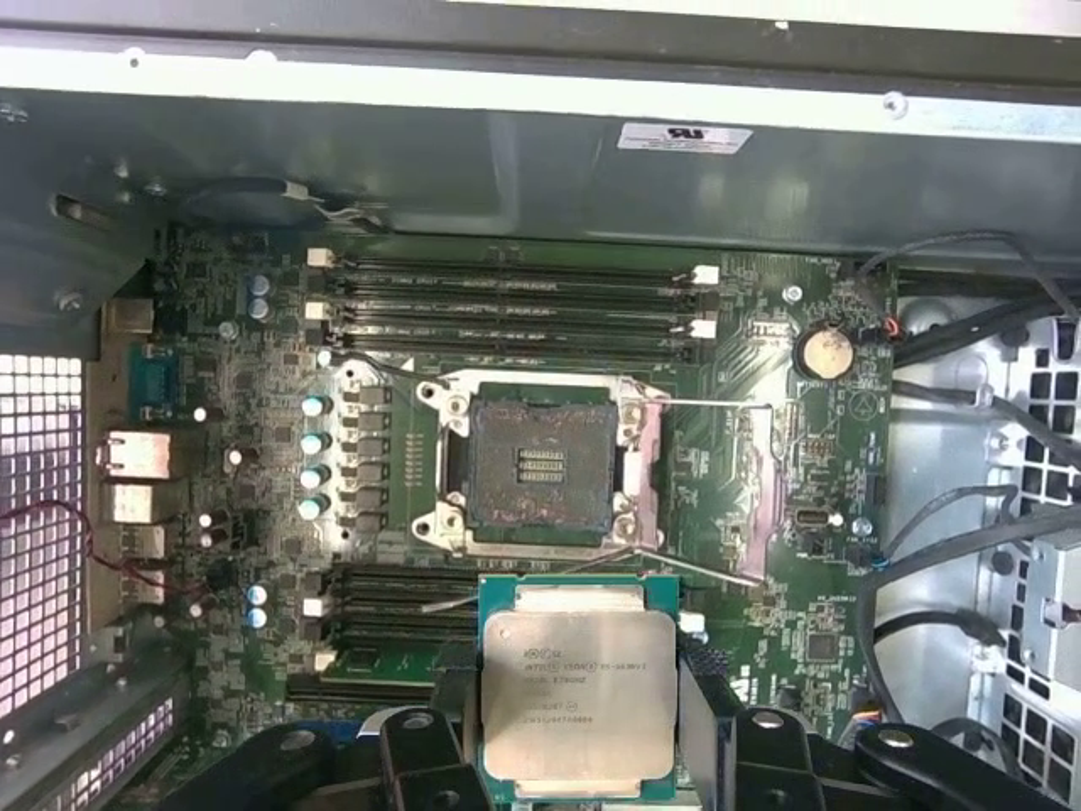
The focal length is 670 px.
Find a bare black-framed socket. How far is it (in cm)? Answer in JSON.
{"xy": [537, 465], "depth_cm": 27.3}
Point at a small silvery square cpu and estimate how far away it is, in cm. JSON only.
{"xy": [578, 690], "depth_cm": 14.3}
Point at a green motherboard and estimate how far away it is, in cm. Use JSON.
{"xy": [222, 355], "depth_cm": 27.3}
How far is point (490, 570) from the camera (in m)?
0.273
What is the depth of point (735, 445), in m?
0.277
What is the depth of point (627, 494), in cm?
27.0
